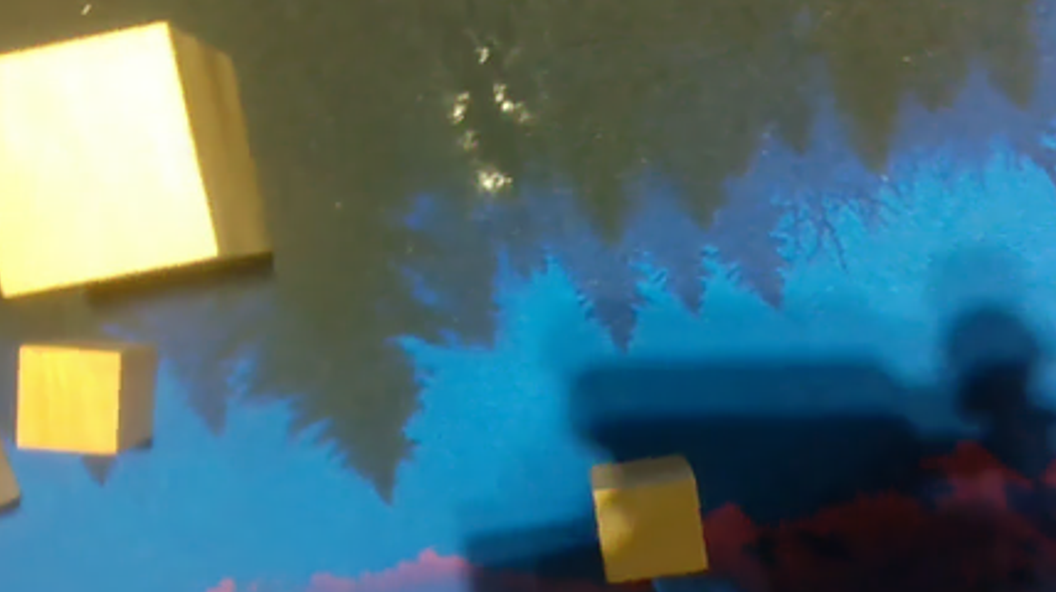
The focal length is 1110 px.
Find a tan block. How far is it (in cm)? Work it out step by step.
Location: (645, 489)
Opposite edges: (597, 526), (699, 511)
Size in pixels = √((699 − 597)² + (526 − 511)²) = 103 px
Physical size ≈ 3.0 cm
Depth = focal length × physical size ÷ size in pixels = 1110 × 3.0 ÷ 103 = 32.3 cm
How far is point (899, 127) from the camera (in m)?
0.34
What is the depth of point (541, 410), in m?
0.35
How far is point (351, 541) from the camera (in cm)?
35.5
